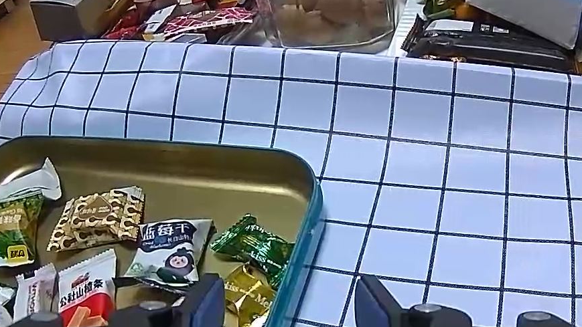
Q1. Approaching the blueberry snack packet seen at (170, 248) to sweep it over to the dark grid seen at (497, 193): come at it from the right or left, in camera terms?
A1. left

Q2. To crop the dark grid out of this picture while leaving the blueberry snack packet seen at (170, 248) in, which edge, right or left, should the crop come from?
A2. right

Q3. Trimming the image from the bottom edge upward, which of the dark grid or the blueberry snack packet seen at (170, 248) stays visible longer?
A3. the dark grid

